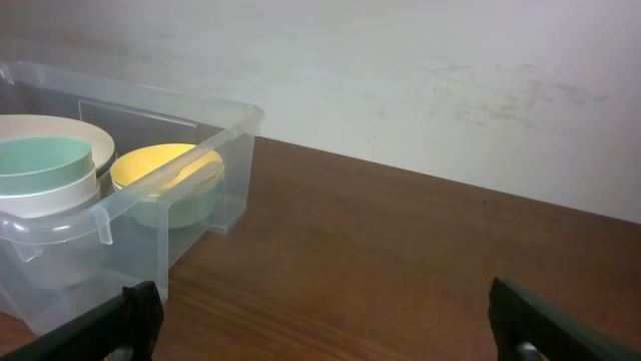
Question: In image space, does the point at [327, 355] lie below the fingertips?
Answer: Yes

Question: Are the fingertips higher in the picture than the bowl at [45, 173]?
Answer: No

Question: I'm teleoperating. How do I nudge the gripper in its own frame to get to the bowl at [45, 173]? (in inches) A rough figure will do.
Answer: 8 inches left, 1 inch down and 6 inches forward

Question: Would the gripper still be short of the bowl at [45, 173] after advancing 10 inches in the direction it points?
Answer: No

